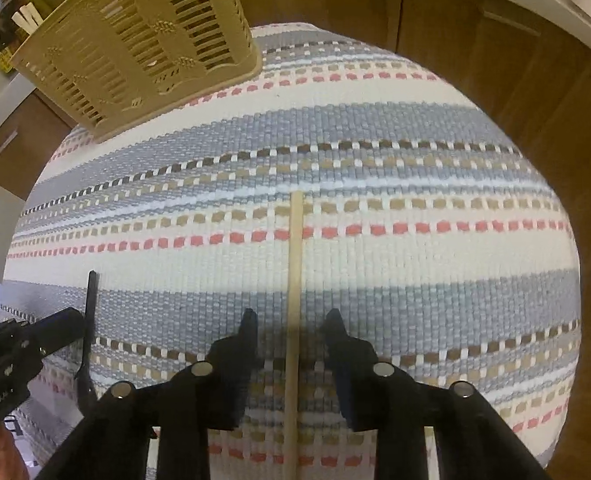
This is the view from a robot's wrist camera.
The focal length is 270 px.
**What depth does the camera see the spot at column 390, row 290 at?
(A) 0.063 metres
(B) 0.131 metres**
B

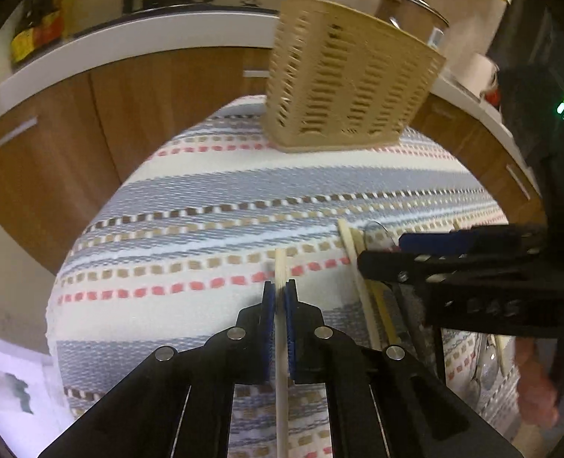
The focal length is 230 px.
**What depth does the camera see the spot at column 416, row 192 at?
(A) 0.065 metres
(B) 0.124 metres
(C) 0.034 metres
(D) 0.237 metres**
D

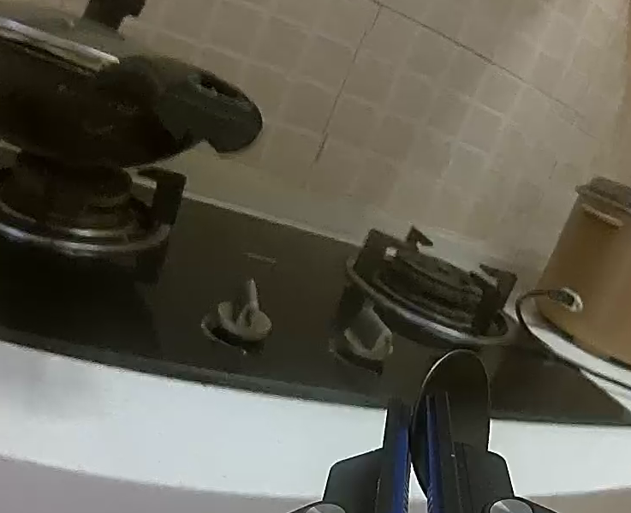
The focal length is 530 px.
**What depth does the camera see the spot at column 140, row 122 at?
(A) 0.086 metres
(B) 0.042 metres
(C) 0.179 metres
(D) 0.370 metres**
D

